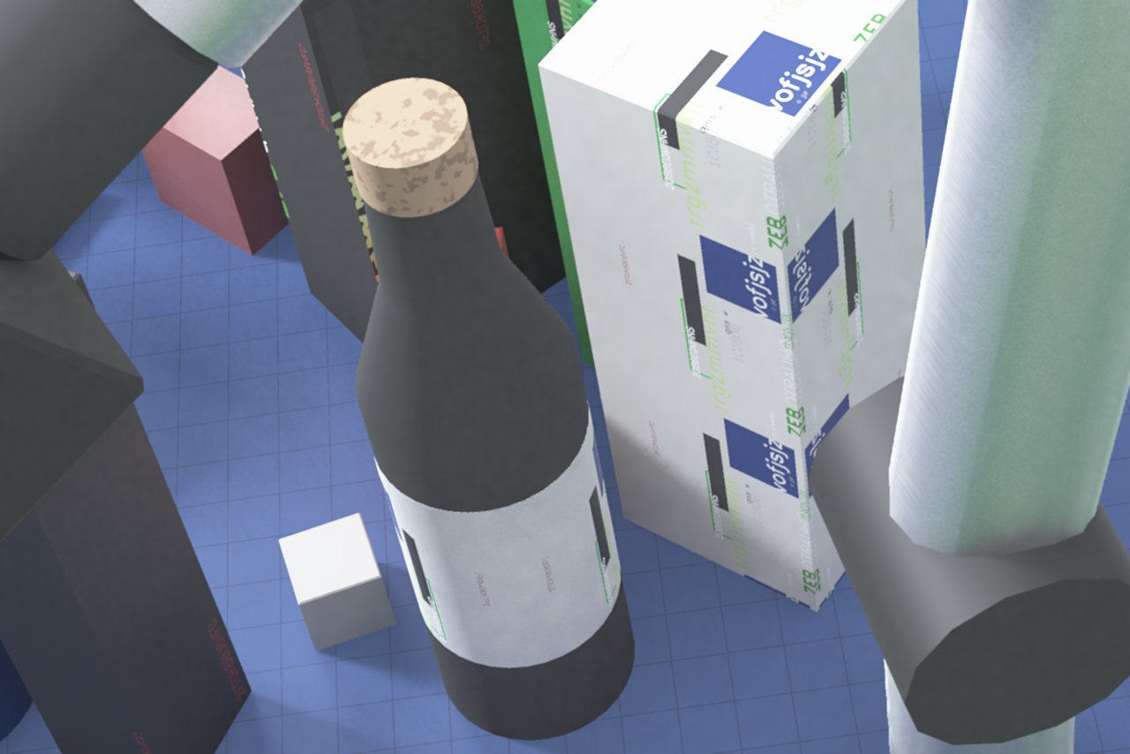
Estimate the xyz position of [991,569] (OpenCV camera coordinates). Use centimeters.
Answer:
(9.1, 4.1, 55.1)

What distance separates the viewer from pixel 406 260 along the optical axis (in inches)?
24.90

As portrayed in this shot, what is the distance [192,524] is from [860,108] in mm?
288

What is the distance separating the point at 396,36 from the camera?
2.521 ft

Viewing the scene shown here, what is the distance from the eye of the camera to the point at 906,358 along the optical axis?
768 mm

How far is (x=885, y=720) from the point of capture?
0.762 meters

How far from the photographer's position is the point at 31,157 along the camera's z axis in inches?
17.42

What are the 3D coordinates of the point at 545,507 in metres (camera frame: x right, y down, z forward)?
(-0.005, 0.035, 0.692)

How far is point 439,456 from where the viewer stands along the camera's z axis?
668 millimetres

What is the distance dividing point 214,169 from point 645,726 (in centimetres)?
25.5

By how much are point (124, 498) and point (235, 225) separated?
228 millimetres

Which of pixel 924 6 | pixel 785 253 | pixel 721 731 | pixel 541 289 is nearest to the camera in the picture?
pixel 785 253

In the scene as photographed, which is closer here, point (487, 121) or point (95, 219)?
point (487, 121)

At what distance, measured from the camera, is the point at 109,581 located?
0.700 metres

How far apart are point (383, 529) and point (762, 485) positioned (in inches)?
5.53

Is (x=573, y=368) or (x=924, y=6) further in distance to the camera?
(x=924, y=6)

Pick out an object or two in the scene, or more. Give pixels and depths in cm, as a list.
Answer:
- box [741,252]: 67.5 cm

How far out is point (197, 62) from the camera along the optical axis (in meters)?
0.447
